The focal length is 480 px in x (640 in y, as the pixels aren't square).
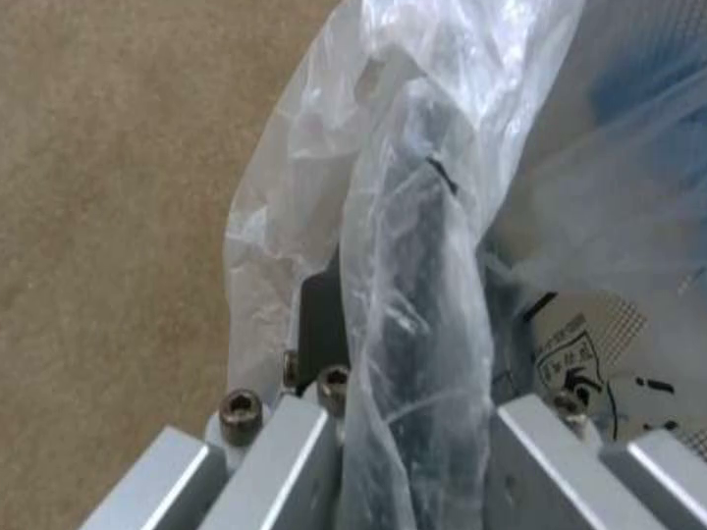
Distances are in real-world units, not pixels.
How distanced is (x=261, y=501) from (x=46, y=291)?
39.7 centimetres

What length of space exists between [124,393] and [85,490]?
0.061 m

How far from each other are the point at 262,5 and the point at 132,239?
0.270 metres

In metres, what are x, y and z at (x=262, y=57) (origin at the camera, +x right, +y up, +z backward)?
(-0.103, 0.176, -0.535)

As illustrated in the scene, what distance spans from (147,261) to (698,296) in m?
0.393

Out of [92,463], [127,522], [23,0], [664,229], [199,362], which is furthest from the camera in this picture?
[23,0]

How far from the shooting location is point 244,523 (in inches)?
2.69

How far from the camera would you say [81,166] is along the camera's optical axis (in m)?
0.428

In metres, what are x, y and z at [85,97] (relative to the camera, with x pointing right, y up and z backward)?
(-0.262, 0.123, -0.451)

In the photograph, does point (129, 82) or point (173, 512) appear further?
point (129, 82)

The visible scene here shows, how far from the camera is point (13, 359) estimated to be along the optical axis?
0.360m

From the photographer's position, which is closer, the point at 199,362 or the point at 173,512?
the point at 173,512

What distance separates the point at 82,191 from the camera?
42.1 centimetres

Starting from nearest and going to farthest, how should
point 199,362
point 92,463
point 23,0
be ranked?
point 92,463
point 199,362
point 23,0

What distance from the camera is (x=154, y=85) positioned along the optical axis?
0.479 m

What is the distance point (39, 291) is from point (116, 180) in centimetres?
10.1

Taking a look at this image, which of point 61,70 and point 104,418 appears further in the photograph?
point 61,70

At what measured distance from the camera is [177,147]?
0.465 m

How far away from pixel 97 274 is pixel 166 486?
38.3 centimetres

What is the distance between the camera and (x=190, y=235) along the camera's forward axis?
442 millimetres

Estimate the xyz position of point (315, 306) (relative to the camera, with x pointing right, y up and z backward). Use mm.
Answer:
(-10, -8, -124)

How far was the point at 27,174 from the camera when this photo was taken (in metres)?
0.409

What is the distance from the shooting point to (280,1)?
0.570 m
